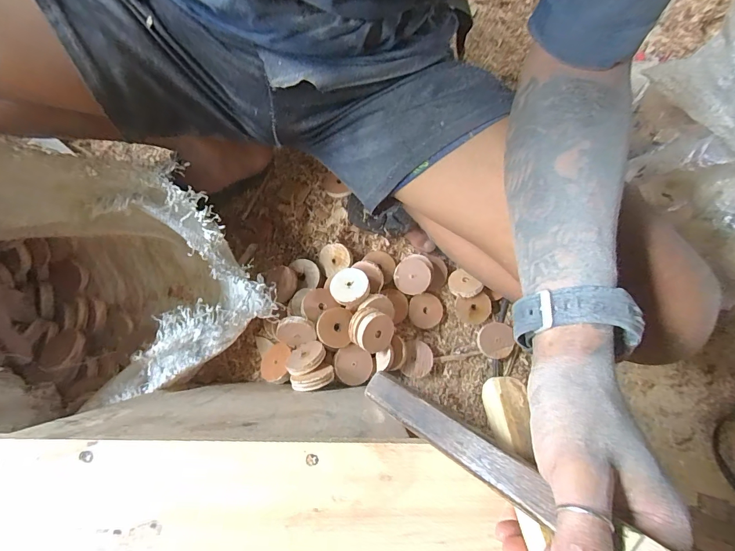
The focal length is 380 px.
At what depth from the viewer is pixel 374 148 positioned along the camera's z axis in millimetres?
375

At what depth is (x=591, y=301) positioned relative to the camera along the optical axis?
0.712 ft

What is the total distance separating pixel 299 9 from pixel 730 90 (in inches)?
17.83

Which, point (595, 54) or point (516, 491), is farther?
point (595, 54)

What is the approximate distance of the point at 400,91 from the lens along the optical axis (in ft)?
1.187

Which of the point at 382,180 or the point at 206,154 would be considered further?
the point at 206,154

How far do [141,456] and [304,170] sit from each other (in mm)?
461

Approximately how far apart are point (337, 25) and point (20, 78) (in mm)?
279

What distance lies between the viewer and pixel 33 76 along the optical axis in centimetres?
33.2

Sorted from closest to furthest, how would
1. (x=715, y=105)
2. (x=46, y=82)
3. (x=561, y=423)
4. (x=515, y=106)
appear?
1. (x=561, y=423)
2. (x=515, y=106)
3. (x=46, y=82)
4. (x=715, y=105)

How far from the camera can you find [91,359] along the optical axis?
1.609 feet

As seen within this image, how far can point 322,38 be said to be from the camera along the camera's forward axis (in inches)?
12.15

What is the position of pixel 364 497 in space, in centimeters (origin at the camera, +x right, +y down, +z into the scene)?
(-0.2, 13.4, 23.0)

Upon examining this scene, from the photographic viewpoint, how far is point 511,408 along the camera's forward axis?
229mm

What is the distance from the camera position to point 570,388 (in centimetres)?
19.2

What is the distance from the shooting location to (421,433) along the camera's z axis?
227mm

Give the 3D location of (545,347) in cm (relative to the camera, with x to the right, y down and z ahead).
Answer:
(10.3, 4.2, 22.1)

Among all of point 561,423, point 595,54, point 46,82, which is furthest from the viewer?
point 46,82

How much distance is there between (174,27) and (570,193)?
0.355 m

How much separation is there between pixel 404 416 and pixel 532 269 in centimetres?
12.5

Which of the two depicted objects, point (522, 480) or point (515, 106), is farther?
point (515, 106)

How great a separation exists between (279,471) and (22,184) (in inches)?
15.60

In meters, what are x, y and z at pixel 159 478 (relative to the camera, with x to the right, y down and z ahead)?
(-0.127, 0.124, 0.233)
